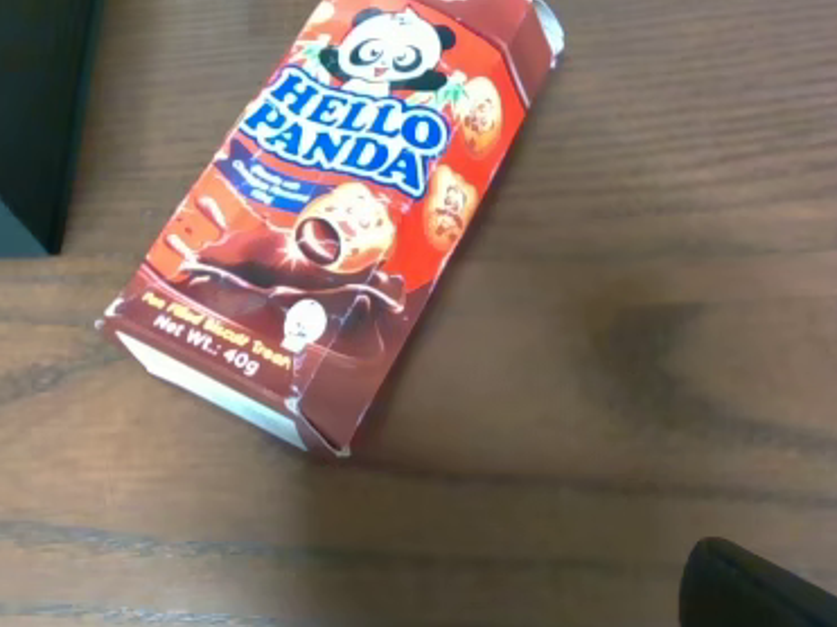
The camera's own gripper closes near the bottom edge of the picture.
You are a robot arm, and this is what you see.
Which direction along each gripper axis, and how far, to get the fingertips on the Hello Panda box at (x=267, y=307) in cm? Answer in a sentence. It needs 1.2 cm to the left, 0.2 cm up and 9.2 cm forward.
